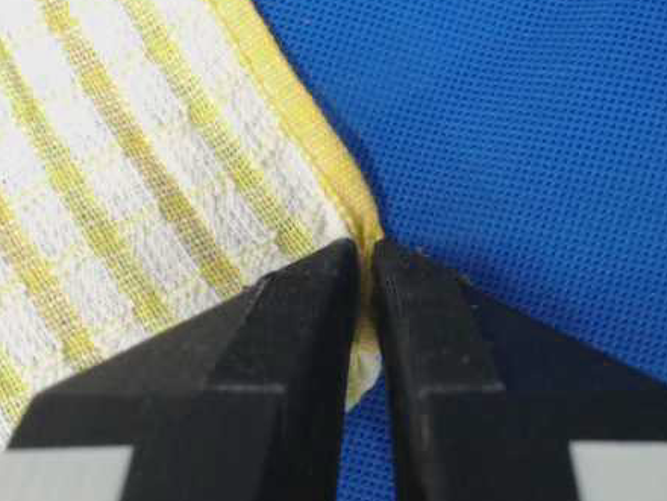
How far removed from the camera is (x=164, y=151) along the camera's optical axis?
0.538 ft

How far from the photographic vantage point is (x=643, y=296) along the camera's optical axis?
15.7 cm

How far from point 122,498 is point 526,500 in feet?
0.103

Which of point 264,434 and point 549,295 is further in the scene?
point 549,295

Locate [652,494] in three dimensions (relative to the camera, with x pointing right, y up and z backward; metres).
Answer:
(0.025, -0.019, -0.076)

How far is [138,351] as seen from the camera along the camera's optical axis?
0.098m

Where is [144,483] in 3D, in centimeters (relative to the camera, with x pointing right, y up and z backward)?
(-1.5, -1.8, -7.8)

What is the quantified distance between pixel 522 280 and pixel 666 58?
4.5 cm

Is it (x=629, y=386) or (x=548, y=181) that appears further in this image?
(x=548, y=181)

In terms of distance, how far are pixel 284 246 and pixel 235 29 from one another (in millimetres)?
38

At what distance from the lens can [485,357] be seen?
0.097 metres

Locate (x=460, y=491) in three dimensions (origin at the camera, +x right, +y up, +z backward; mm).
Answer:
(10, -19, -79)

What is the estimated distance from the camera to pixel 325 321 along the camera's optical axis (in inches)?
4.40

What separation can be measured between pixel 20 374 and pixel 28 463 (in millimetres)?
87

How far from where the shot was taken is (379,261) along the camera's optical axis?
13.8 centimetres

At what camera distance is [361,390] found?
155 millimetres

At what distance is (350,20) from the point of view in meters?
0.167

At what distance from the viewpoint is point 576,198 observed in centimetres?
16.0

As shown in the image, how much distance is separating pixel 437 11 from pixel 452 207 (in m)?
0.034

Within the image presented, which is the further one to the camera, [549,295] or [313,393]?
[549,295]
